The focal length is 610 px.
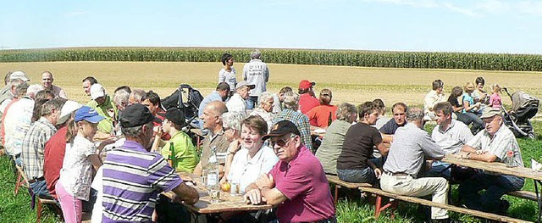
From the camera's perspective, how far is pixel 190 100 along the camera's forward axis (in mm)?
13672

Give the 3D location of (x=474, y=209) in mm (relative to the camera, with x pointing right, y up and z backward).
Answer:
(2479, -1185, -7367)

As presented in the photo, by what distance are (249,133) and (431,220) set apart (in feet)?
8.98

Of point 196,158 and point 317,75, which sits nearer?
point 196,158

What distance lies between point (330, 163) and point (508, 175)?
2227 millimetres

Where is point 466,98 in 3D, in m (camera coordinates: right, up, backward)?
(4.98, 0.32, -15.45)

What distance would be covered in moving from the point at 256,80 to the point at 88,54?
62.4m

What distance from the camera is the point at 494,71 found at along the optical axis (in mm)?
59938

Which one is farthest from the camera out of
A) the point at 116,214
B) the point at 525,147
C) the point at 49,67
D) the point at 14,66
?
the point at 49,67

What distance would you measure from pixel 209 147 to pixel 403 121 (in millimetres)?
3477

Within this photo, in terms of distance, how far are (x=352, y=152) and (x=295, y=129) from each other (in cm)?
271

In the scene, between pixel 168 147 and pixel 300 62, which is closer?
pixel 168 147

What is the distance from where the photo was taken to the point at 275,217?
5508mm

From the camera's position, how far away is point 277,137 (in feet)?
15.7

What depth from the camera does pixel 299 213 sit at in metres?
4.80

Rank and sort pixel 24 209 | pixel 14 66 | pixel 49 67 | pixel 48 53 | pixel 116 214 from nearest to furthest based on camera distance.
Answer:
pixel 116 214 < pixel 24 209 < pixel 14 66 < pixel 49 67 < pixel 48 53

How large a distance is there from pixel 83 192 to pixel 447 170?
4838 millimetres

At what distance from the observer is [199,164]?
6613 millimetres

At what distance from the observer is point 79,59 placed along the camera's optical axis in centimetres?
7119

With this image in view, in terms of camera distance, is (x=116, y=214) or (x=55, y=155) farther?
(x=55, y=155)

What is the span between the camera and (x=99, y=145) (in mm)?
7203

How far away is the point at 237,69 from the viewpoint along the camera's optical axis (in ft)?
184

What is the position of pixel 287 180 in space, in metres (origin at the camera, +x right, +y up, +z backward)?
(0.13, -0.54, -4.72)
